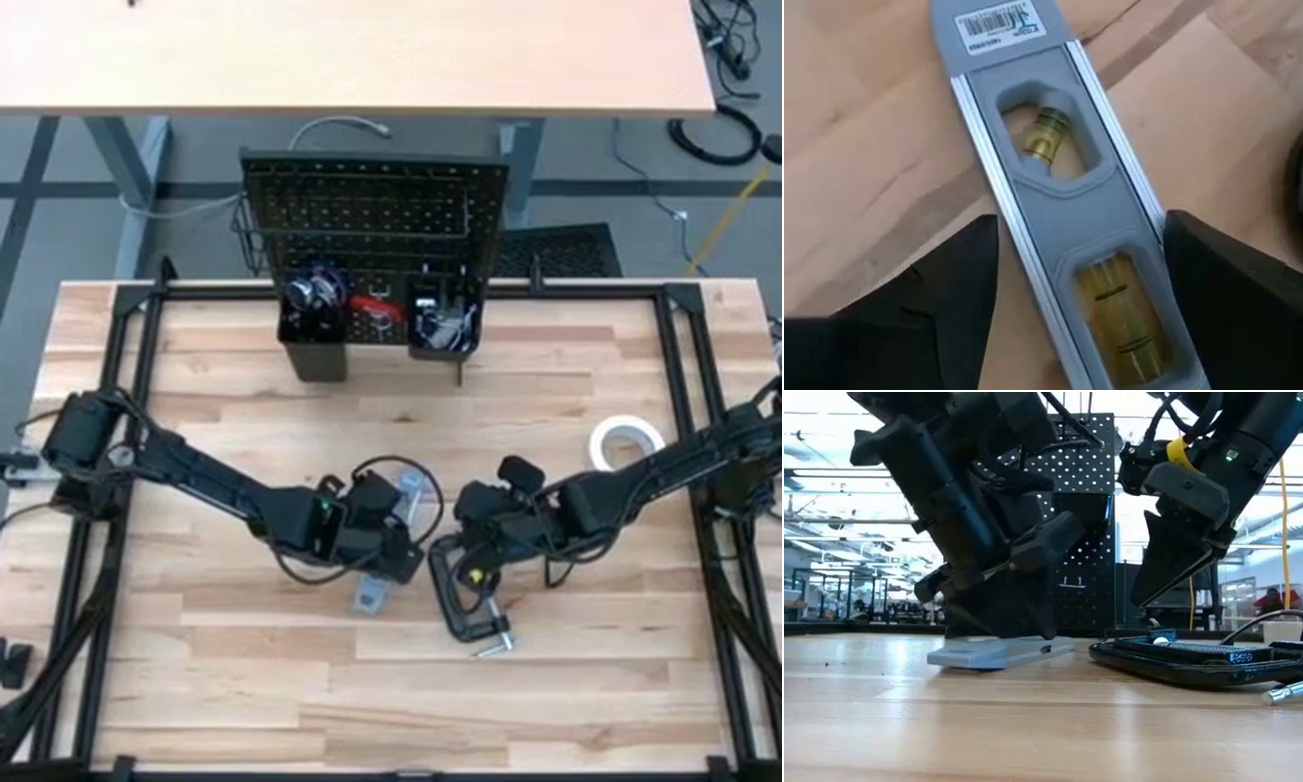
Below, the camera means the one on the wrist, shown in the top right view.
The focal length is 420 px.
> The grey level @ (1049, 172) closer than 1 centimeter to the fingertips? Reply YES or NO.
NO
